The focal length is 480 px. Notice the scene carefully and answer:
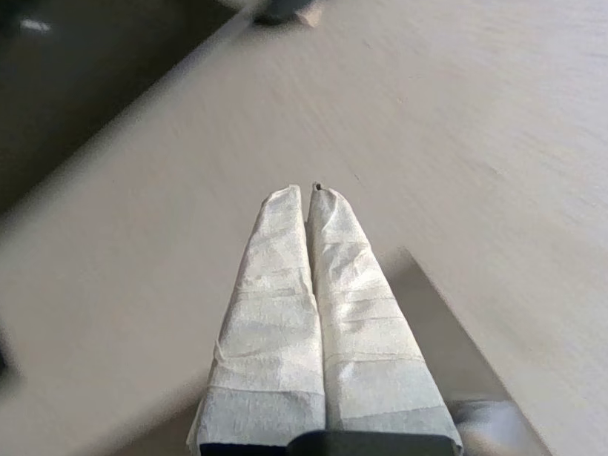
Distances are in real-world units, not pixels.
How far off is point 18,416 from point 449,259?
1.442ft

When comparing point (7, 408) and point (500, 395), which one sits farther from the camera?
point (7, 408)

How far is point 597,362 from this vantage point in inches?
12.76

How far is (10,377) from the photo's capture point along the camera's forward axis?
1.514ft

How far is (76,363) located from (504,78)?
438 mm

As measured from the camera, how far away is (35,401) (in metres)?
0.449

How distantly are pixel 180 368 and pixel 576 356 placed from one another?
29.6 cm

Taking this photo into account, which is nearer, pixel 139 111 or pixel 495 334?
pixel 495 334

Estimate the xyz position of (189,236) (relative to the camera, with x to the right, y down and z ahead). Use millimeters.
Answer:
(-101, 7, 411)

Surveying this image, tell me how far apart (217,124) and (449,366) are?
0.267 m

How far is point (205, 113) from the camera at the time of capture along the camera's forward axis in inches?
16.45

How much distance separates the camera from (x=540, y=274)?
33.7 cm

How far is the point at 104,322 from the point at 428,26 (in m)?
0.375

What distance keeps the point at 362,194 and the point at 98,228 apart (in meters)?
0.253

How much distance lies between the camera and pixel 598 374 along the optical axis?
32.4 centimetres

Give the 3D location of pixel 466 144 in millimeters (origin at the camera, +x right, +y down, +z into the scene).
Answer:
(115, -60, 356)

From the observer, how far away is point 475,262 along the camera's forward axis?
347mm

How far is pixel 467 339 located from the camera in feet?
1.132

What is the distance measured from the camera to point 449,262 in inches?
13.79

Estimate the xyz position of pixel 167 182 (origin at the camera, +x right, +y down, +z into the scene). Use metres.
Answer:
(-0.124, -0.042, 0.422)
